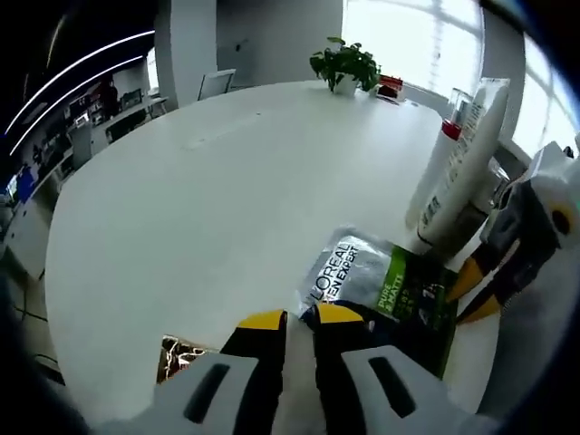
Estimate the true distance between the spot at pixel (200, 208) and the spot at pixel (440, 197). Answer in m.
That's roughly 0.252 meters.
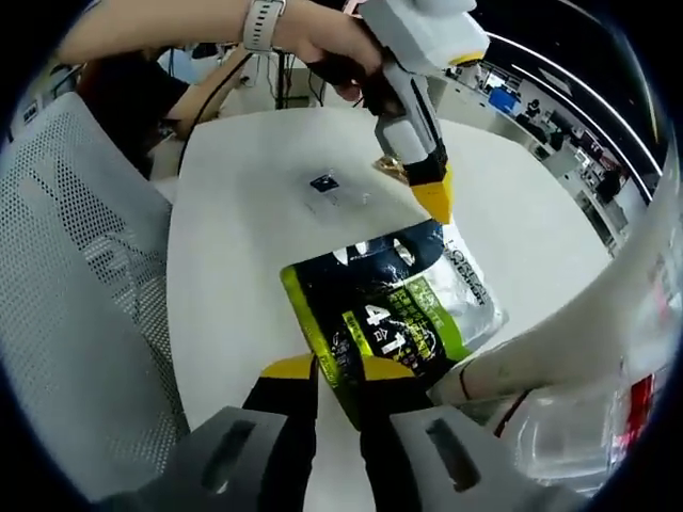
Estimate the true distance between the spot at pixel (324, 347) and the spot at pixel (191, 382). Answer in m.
That's roughly 0.087 meters.
